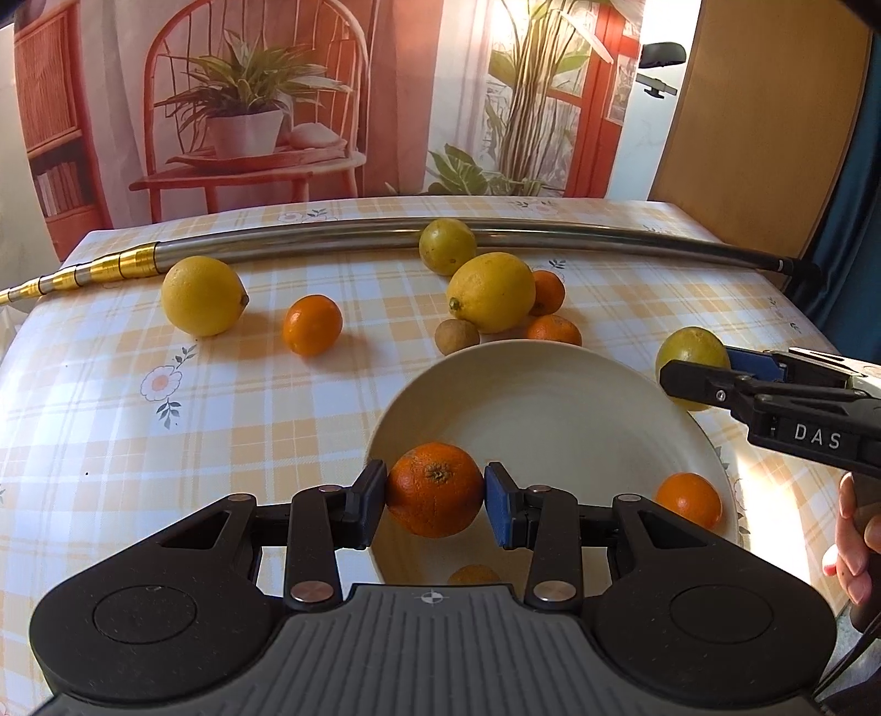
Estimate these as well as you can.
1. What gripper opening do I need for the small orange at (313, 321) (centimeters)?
4.0 centimeters
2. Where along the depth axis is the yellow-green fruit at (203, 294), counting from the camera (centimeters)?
23.2 centimeters
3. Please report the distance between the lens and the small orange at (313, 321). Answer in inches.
9.5 inches
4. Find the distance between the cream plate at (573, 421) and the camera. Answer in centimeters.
23.5 centimeters
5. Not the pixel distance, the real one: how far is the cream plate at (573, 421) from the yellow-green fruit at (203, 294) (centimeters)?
24.3 centimeters
